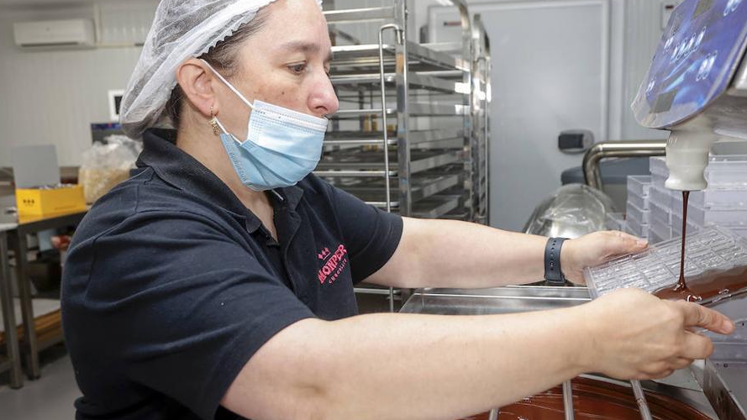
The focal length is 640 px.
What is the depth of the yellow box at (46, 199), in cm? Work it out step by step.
Endpoints: (15, 204), (85, 199)
Physical size ~ 39.1 cm
Size in pixels = sqrt((85 - 15)**2 + (204 - 199)**2) = 70 px
Distance from the camera = focal length * physical size / size in pixels = 640 * 39.1 / 70 = 357.5 cm
